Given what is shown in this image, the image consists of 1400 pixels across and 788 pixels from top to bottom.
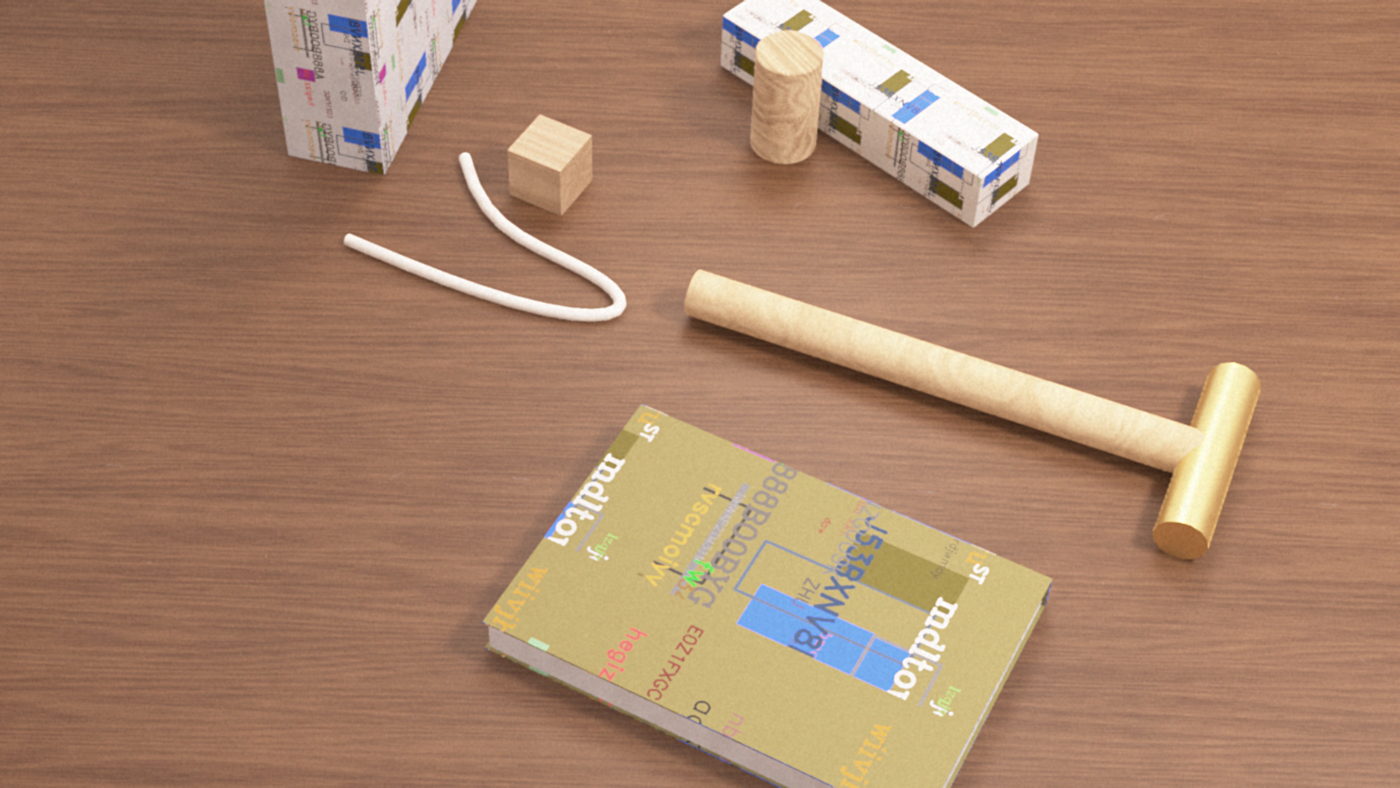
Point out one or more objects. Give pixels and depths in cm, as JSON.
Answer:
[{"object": "book", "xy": [768, 615], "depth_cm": 99.3}]

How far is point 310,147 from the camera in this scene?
3.950 feet

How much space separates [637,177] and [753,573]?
0.964 ft

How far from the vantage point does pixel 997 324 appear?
3.756 ft

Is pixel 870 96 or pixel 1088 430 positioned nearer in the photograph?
pixel 1088 430

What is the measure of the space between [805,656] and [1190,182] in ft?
1.340

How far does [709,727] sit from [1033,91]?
19.27 inches

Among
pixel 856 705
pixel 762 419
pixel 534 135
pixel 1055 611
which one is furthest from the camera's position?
pixel 534 135

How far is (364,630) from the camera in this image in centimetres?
100.7

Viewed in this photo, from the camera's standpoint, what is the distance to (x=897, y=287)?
116.1 centimetres

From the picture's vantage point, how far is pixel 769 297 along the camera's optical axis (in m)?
1.118

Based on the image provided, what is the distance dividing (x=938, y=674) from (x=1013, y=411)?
169 mm

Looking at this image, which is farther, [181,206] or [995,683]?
[181,206]

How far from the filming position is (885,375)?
110.4 cm

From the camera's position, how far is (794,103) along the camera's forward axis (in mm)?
1186

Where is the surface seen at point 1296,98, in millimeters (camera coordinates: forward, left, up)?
(1269, -349, 173)

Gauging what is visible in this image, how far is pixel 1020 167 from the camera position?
1193 mm

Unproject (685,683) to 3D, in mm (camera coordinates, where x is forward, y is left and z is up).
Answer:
(968, 6, -129)
